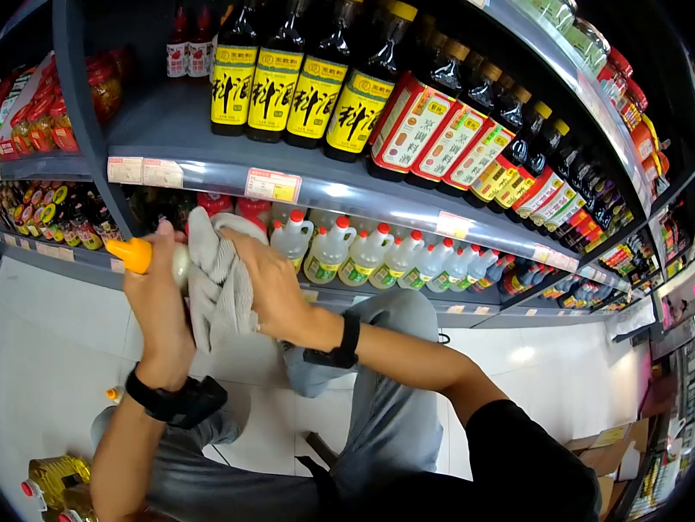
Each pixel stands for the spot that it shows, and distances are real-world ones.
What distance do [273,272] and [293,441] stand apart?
0.691 m

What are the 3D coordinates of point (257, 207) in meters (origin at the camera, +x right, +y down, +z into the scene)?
(-0.216, -0.130, 0.611)

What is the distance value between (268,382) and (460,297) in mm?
690

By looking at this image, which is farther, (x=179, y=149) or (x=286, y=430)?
(x=286, y=430)

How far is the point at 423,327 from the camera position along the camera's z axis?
0.405m

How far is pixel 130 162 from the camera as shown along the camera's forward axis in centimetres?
27.7

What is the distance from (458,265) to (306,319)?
57.5 centimetres

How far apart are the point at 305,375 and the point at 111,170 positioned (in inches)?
23.97

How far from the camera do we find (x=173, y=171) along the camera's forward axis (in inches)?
11.89

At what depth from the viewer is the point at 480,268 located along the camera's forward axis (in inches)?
30.11

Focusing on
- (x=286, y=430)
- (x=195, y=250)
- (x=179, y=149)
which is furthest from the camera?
(x=286, y=430)

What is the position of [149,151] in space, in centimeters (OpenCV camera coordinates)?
(-29.4, -16.5, 29.3)

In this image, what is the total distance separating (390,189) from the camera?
0.404 m

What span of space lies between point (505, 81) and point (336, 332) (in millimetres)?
461

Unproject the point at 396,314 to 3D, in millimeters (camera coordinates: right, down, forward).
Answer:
(77, 83, 406)

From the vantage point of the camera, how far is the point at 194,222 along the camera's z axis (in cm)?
23.3

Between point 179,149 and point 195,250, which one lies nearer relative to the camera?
point 195,250

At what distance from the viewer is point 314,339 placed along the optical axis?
30.3 cm

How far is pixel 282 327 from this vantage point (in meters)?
0.286

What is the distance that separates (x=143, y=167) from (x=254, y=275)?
0.827ft

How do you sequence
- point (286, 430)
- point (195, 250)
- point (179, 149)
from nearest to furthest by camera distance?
point (195, 250), point (179, 149), point (286, 430)

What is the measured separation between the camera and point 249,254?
25.7 centimetres
